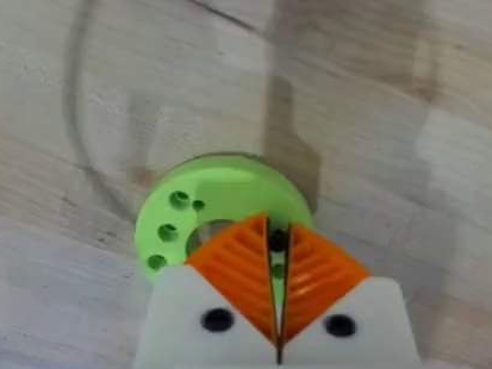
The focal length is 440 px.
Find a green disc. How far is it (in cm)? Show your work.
Position in the image: (218, 214)
Endpoints: (136, 229), (289, 181)
Span in pixels = sqrt((289 - 136)^2 + (229 - 181)^2) = 160 px
True span ≈ 7.6 cm
Depth = focal length * true span / span in pixels = 440 * 7.6 / 160 = 20.9 cm
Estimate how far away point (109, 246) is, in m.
0.237
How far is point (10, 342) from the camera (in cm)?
27.4
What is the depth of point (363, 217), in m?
0.224
